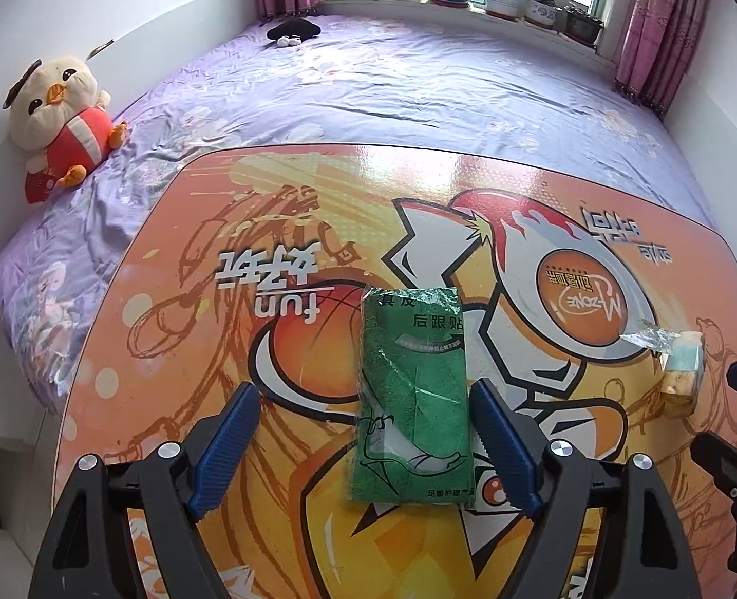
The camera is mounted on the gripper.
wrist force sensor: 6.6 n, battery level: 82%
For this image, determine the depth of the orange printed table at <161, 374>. The camera depth at the orange printed table at <161, 374> is 12.5 cm.
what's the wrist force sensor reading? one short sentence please the wrist force sensor reads 6.6 n.
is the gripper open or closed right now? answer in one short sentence the gripper is open, with its fingers spread apart.
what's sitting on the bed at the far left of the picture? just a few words a plush bird toy
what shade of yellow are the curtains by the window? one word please they're purple
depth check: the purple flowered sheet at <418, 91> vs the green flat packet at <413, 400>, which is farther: Of the two, the purple flowered sheet at <418, 91> and the green flat packet at <413, 400>, the farther is the purple flowered sheet.
